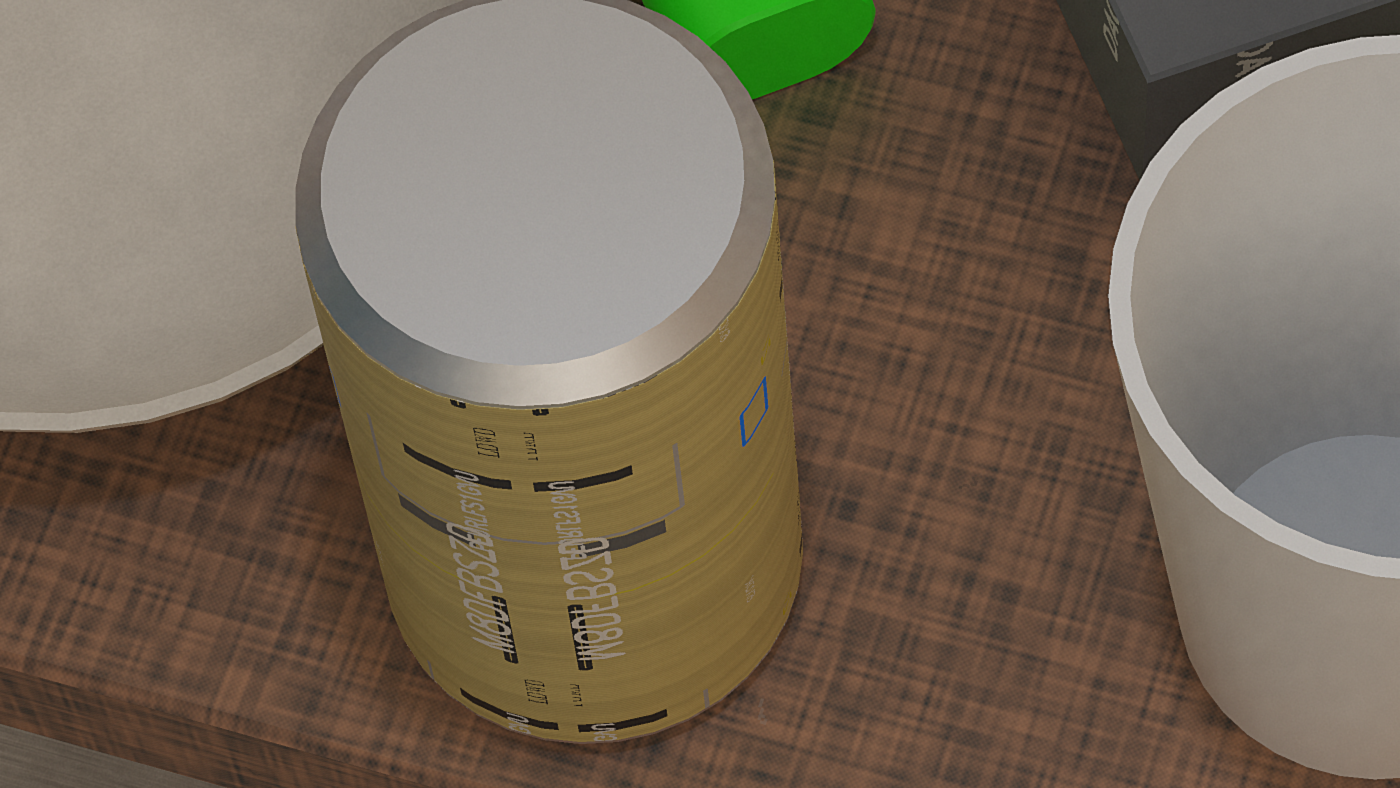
Judging by depth only, is the spot at (499, 262) nearer to the viewer than the spot at (295, 164)? True or false?
Answer:
True
Judging by depth only, is the spot at (202, 53) nearer to the viewer than the spot at (751, 117)? True or false?
Answer:
False
Judging by depth only, is the spot at (1110, 593) nearer to the viewer than the spot at (455, 355)? True or false?
Answer:
False
Is the can at pixel (561, 358) more distant from the camera than 140 centimetres? True or false?
Answer:
False
The spot at (1177, 460) is how far from the camera? (Unit: cm) No need to be exact. Answer in a sentence.
Answer:
The picture puts the spot at (1177, 460) at a depth of 67 centimetres.
Roughly how far is the spot at (202, 53) from the can at pixel (561, 358) in the actual scene? (Unit: cm) No need to be exact. Answer in a sentence.
Answer:
distance from the spot at (202, 53) to the can at pixel (561, 358) is roughly 18 centimetres
